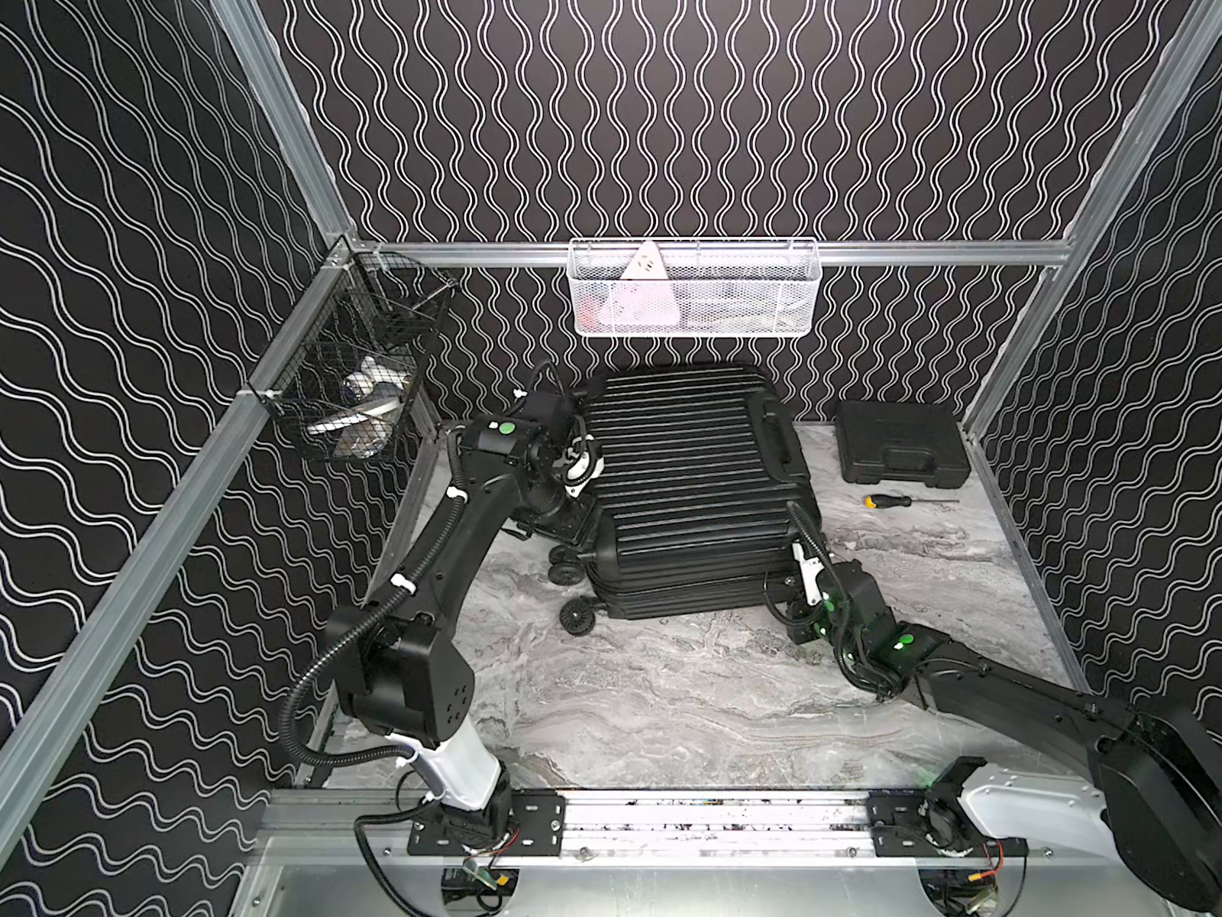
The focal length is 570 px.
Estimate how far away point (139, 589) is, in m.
0.543
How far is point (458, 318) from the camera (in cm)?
107.6
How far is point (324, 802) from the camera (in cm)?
78.8
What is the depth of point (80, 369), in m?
1.067
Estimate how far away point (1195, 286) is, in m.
0.723
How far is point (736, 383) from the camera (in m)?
1.002
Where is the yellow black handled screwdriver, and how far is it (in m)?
(871, 500), 1.079 m
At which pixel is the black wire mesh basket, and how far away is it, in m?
(346, 383), 0.856 m
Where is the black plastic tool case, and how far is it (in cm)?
(913, 442), 112.6 cm
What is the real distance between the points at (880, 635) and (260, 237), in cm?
94.2
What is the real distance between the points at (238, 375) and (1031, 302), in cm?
125.1
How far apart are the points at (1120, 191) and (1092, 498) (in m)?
0.466
